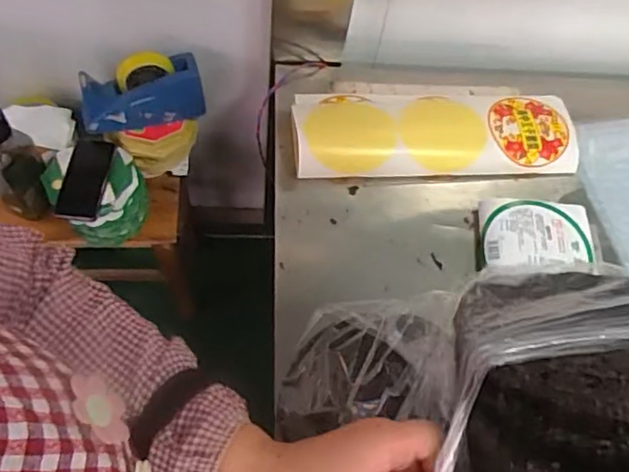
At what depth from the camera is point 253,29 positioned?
3.350 ft

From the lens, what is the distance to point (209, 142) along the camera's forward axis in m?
1.282

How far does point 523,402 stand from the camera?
33.4 cm

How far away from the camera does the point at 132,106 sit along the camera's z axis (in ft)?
3.382

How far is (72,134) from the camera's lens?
1.109 meters

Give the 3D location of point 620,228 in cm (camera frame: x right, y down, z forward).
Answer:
(47.6, -1.1, 93.1)

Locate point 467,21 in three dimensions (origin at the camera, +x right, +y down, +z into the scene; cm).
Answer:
(25.3, -35.5, 99.3)

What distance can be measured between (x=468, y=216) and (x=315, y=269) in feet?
0.820

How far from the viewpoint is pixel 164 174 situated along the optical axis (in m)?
1.139

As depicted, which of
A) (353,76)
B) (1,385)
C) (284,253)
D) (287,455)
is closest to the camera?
(1,385)

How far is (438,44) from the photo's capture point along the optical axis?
1.043m

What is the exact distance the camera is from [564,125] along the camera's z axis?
37.91 inches

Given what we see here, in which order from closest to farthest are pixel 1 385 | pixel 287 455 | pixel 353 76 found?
pixel 1 385 → pixel 287 455 → pixel 353 76

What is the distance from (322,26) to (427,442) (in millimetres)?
849

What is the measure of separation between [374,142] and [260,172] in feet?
1.542

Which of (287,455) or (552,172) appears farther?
(552,172)

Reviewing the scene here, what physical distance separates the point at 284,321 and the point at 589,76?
75.8 cm

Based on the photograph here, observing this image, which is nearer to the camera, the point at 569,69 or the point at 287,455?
the point at 287,455

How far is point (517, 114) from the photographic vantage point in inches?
37.97

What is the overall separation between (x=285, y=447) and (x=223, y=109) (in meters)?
0.915

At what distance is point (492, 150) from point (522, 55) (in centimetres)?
23.7

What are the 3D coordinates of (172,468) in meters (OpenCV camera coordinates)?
(-0.086, 0.141, 0.365)
